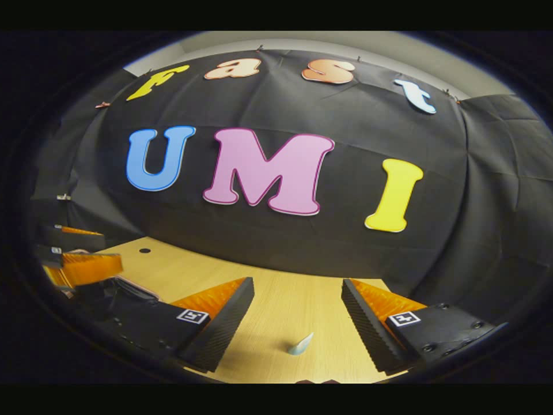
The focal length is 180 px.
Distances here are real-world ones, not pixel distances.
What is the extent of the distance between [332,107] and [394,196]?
1.340ft

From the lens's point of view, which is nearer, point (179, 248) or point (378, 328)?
point (378, 328)

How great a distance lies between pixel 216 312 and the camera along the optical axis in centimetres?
8.0

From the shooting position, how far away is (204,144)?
20.33 inches

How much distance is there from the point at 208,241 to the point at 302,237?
0.355 m

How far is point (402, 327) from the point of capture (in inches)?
1.69

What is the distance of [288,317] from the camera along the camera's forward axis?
0.378 m

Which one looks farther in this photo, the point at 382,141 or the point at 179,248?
the point at 179,248

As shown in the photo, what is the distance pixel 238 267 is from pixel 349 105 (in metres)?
0.795

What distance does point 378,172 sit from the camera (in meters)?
0.489

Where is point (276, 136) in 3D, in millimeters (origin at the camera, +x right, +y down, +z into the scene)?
(-5, -247, 494)

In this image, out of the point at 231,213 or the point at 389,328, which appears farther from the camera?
the point at 231,213

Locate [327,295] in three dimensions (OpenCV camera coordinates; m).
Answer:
(0.166, 0.339, 0.501)

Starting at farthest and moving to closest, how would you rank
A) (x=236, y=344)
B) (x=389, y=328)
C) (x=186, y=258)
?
(x=186, y=258) → (x=236, y=344) → (x=389, y=328)

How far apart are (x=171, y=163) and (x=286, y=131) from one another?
0.429 meters

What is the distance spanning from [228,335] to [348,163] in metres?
0.549

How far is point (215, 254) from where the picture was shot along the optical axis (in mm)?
642

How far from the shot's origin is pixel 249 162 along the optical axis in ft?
1.707

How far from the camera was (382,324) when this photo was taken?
0.186 feet

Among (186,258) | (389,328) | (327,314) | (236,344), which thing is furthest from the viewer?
(186,258)

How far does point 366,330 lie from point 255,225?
52.9 cm

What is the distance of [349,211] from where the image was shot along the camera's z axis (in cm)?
53.5

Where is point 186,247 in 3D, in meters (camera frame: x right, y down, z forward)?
(-0.391, 0.182, 0.653)
